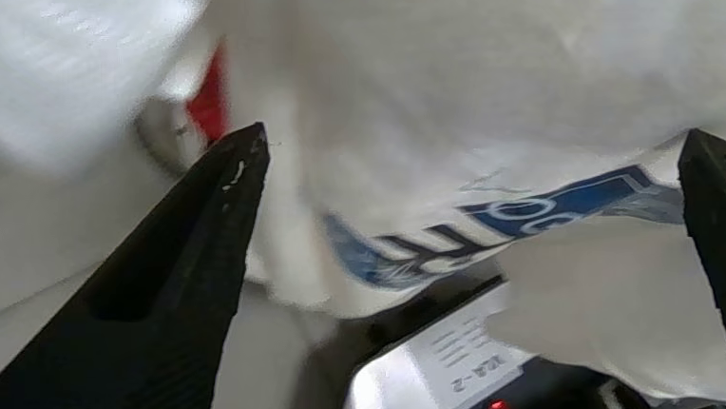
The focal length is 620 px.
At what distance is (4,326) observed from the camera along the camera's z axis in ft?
2.922

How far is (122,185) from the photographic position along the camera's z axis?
93.1 centimetres

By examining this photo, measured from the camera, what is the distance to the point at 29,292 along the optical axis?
0.905m

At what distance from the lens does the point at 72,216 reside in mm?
922

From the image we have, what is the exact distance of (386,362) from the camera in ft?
2.219

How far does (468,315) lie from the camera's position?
2.260 feet

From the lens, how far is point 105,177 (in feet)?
3.025
